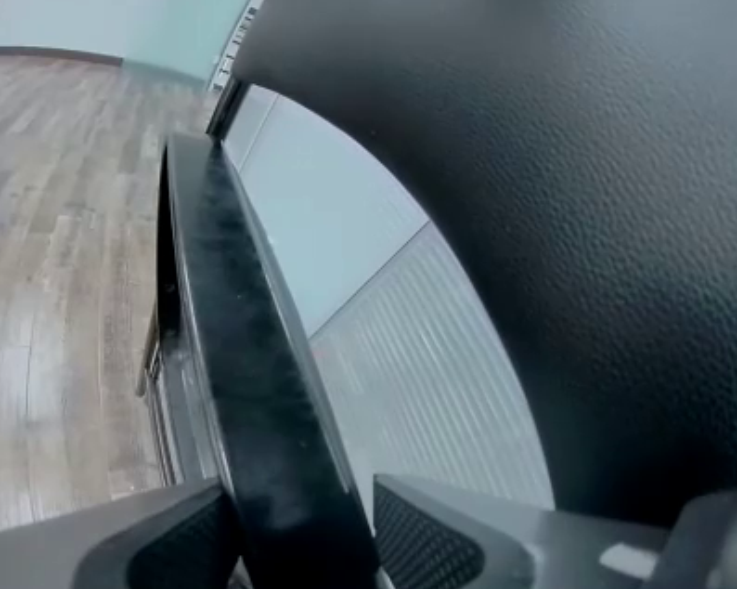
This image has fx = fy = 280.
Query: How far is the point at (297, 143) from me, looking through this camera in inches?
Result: 40.0 inches
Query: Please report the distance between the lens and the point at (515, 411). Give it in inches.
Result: 19.1 inches
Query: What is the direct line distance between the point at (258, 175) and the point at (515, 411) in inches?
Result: 53.0 inches
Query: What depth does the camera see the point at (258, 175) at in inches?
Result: 49.2 inches
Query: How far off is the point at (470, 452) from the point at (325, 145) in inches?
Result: 37.8 inches
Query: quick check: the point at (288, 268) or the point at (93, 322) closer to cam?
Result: the point at (93, 322)
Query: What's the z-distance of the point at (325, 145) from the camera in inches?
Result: 35.3 inches
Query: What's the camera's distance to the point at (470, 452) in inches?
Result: 20.7 inches
